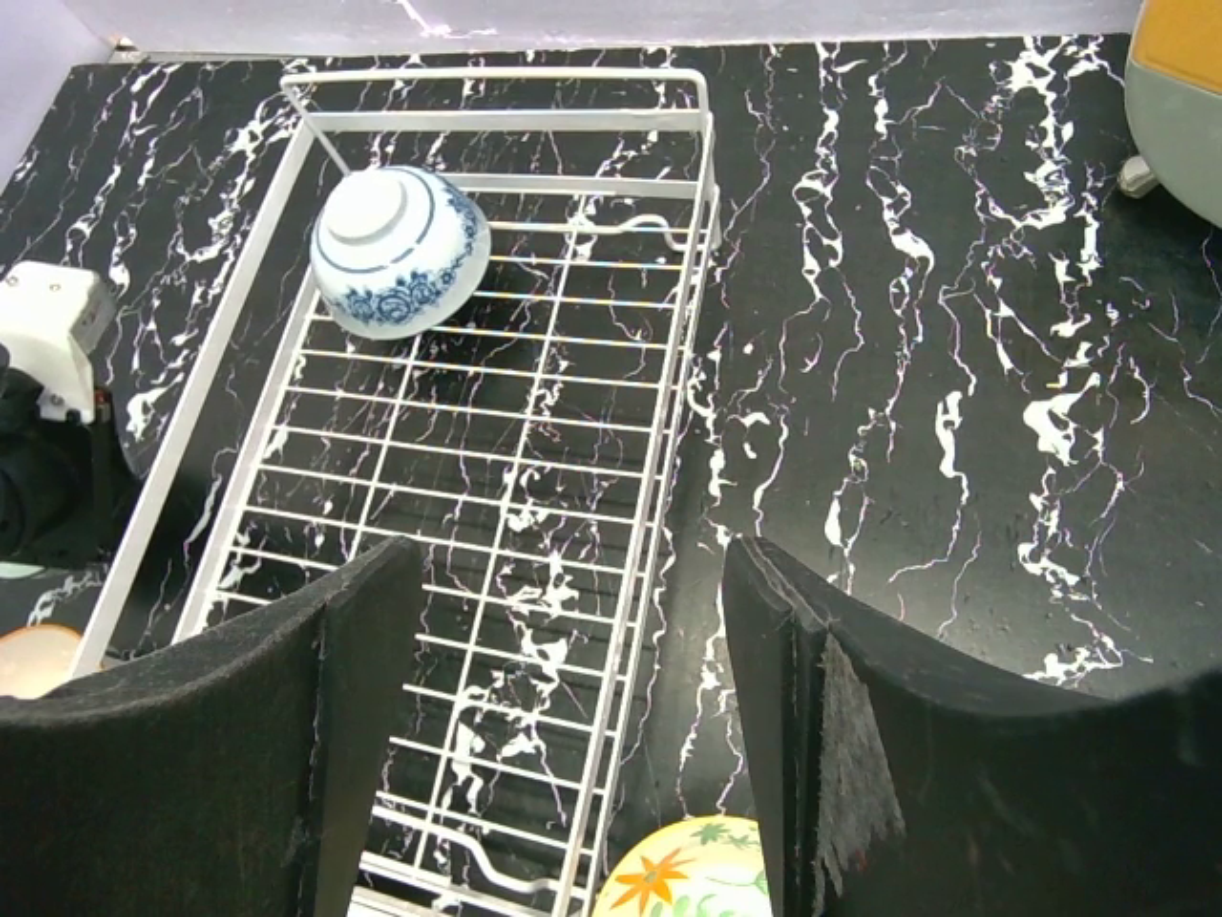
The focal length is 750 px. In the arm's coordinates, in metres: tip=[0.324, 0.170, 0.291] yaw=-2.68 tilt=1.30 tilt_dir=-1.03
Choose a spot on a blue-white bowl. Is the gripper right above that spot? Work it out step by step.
Blue-white bowl: at (401, 243)
Spot straight below the gripper: (714, 700)
Gap right in the image ≈ -0.153 m
Gap up in the image ≈ 0.245 m
Image right, in the arm's axes = (cos(yaw), sin(yaw)) = (cos(-2.68), sin(-2.68)) = (-0.895, -0.445)
Image up, in the arm's axes = (-sin(yaw), cos(yaw)) = (0.445, -0.895)
Move = gap right · image right + gap up · image up = -0.153 · (-0.895, -0.445) + 0.245 · (0.445, -0.895) = (0.246, -0.151) m
Goal = tip + move = (0.324, 0.170) + (0.246, -0.151) = (0.570, 0.019) m
Length of the move = √(0.246² + (-0.151)²) = 0.289 m
Lined up (within 0.02 m)? 0.289 ≥ 0.02, so no
